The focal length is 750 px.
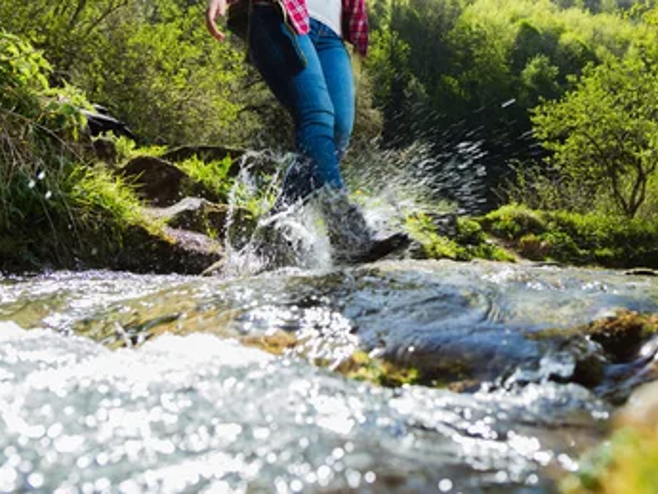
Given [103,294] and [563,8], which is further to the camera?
[563,8]

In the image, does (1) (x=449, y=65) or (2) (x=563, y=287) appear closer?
(2) (x=563, y=287)

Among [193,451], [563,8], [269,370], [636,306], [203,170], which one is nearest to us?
[193,451]

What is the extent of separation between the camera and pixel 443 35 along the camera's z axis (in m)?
45.5

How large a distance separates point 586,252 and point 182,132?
8.05 metres

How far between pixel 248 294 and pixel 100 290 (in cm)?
93

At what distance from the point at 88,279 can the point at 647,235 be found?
943cm

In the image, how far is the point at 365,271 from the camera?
3.08 meters

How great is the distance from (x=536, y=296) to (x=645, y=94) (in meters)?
19.4

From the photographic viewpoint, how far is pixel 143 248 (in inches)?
182

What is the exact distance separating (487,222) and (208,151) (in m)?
3.89

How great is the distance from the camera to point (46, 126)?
448cm

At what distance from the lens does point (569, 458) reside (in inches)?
46.0

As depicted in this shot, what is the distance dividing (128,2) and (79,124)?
10590 millimetres

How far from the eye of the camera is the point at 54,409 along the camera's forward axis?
1371mm

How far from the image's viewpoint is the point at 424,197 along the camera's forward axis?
7158 mm

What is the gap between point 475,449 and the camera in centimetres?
122

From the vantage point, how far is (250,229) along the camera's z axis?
5.49 metres

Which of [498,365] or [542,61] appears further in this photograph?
[542,61]

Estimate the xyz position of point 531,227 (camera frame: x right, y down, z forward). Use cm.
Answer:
(280, -26, 1030)

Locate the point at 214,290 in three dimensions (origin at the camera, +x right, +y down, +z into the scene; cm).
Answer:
(-41, 16, 272)

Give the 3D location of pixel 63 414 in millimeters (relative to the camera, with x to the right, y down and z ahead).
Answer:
(-469, 297, 1339)

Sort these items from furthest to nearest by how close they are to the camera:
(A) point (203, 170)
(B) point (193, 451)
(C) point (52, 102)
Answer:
(A) point (203, 170)
(C) point (52, 102)
(B) point (193, 451)
